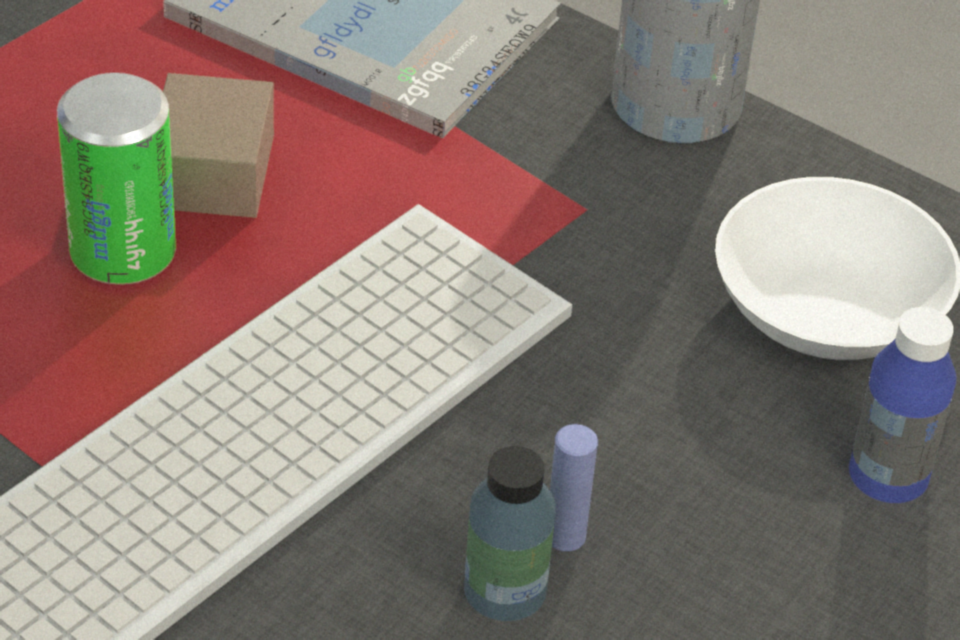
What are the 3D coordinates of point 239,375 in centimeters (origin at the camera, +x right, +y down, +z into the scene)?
(-14.3, 3.3, 146.2)

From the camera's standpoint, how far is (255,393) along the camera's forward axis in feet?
4.763

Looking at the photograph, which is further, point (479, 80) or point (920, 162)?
point (920, 162)

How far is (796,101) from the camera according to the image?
2.980 metres

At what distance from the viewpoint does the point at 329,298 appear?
1.511 metres

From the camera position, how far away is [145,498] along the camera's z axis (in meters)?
1.394

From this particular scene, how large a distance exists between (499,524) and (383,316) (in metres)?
0.231

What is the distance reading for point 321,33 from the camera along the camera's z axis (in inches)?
66.89

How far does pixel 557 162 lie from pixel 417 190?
99 millimetres

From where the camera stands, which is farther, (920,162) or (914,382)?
(920,162)

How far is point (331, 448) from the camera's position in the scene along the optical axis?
4.672ft

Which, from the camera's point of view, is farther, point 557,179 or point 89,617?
point 557,179

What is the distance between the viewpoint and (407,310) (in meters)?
1.510

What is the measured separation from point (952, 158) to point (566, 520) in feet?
5.409

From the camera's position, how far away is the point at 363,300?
1512mm

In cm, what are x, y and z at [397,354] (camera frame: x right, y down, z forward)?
(-5.0, 2.1, 148.0)

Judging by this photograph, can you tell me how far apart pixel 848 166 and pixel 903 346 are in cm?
30.5
